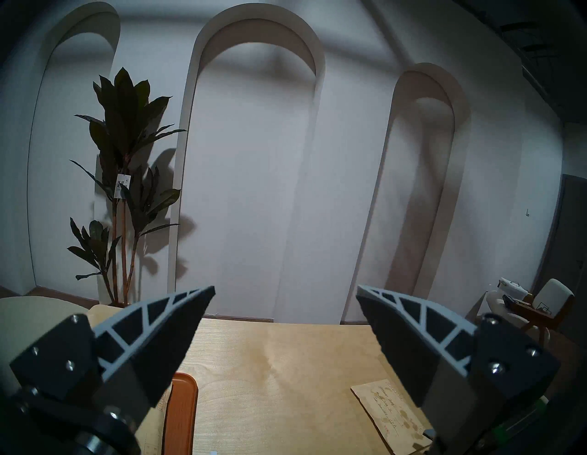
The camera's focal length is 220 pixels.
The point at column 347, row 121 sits 1.40 metres from the camera.
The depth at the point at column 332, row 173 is 1.47 metres.
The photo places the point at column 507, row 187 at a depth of 1.83 metres.
